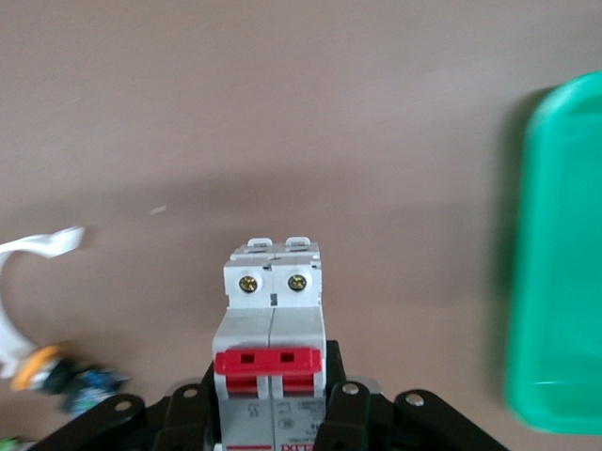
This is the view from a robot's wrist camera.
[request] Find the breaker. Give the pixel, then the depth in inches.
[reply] (271, 352), 4.5 inches
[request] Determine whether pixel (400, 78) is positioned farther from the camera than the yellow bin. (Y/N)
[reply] No yellow bin visible.
